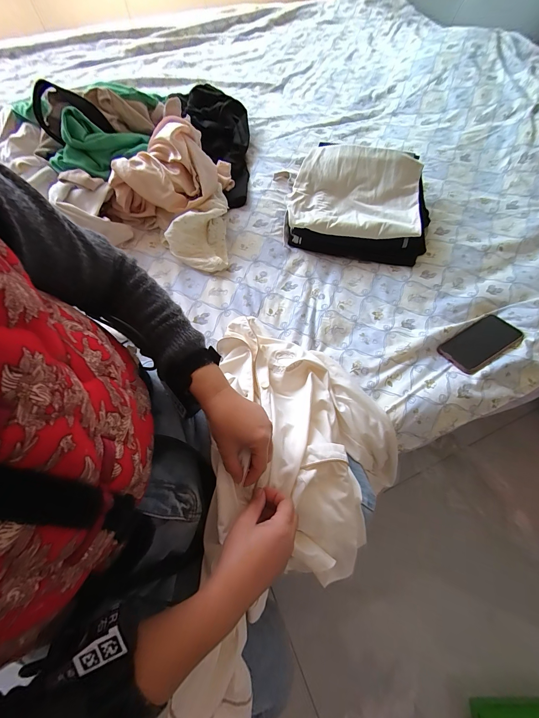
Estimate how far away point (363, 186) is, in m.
0.632
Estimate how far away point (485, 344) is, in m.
0.591
